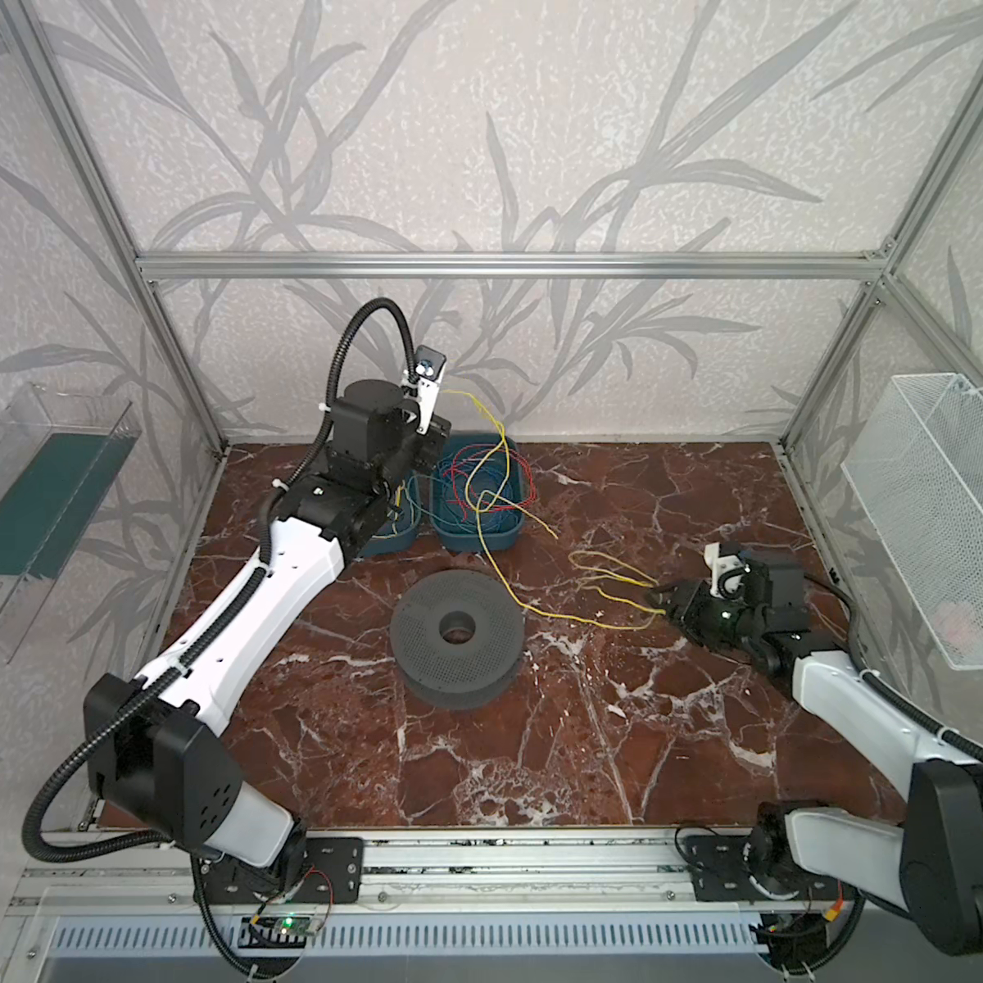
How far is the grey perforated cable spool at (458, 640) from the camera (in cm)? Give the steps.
Endpoints: (392, 640), (523, 640)
Physical span ≈ 19.1 cm
Span in the image = 523 - 392 = 131 px
Focal length ≈ 600 px
Distance from the camera = focal length × physical span / span in the image = 600 × 19.1 / 131 = 87.5 cm
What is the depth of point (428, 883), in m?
0.747
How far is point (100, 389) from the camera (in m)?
0.914
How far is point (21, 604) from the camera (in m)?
0.616
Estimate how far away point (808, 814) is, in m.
0.634
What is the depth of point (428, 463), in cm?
71.0
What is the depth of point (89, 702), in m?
0.424
